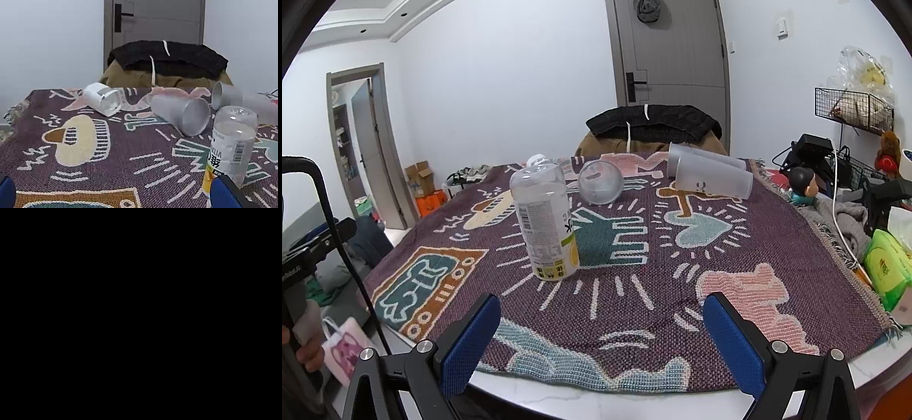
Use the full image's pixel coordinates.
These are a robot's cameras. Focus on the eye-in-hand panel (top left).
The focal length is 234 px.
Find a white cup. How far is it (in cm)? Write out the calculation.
Location: (104, 97)
Endpoints: (85, 87), (121, 107)
Apparent size = √((121 - 85)² + (107 - 87)²) = 41 px
True size ≈ 10.7 cm
Distance from the camera = focal length · true size / apparent size = 234 · 10.7 / 41 = 61.1 cm
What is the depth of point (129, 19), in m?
1.78
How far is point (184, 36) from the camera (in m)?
1.89
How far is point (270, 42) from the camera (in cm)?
107.8
